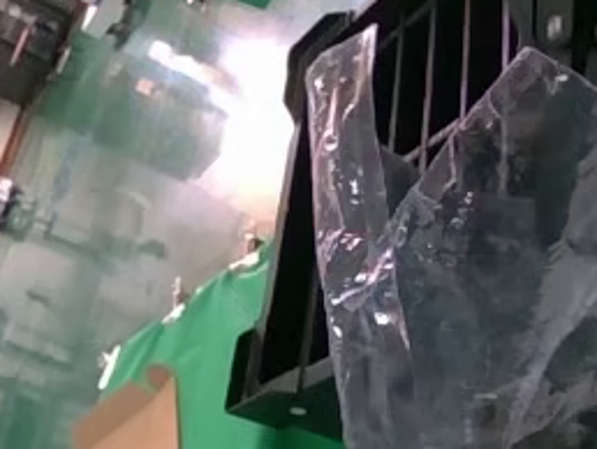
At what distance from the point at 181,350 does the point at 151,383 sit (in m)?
0.062

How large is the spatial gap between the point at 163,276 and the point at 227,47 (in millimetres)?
1180

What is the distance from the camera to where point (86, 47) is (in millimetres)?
7727

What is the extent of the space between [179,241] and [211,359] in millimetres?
2776

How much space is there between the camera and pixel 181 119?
4.579 m

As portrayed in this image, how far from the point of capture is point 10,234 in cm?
751.7

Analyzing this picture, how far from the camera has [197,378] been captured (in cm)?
117.3

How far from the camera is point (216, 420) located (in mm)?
1076

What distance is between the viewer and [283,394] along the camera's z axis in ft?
1.860

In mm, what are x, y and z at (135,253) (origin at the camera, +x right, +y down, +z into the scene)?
(-764, 141, 4394)

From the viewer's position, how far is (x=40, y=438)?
461.2 centimetres

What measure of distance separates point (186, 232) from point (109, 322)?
772mm

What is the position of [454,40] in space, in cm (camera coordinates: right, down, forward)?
(11.1, -13.0, 64.2)

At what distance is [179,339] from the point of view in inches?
50.56

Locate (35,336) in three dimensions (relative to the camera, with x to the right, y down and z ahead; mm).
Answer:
(-1554, 674, 5543)

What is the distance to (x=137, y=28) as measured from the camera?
6.407m
